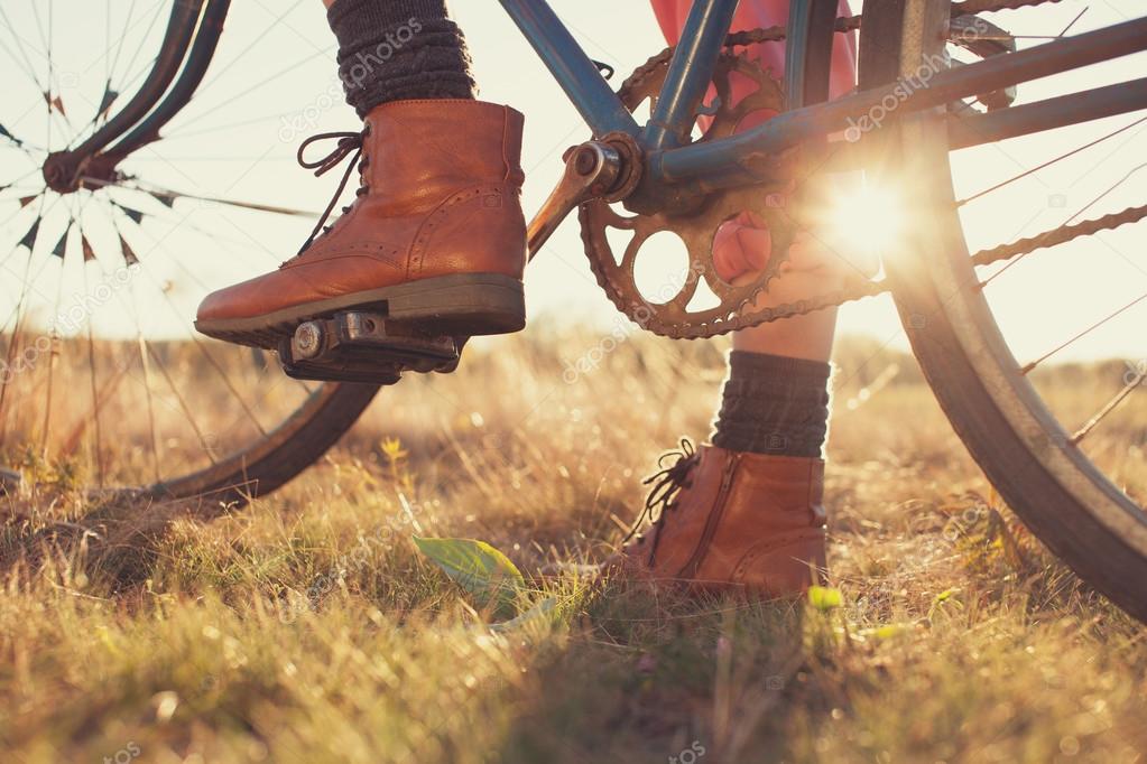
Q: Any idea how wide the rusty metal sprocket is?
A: About 0.216 m
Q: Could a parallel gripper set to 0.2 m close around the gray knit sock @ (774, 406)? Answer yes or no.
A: Yes
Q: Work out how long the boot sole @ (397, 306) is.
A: About 0.234 m
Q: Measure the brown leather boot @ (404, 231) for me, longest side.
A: About 0.251 m
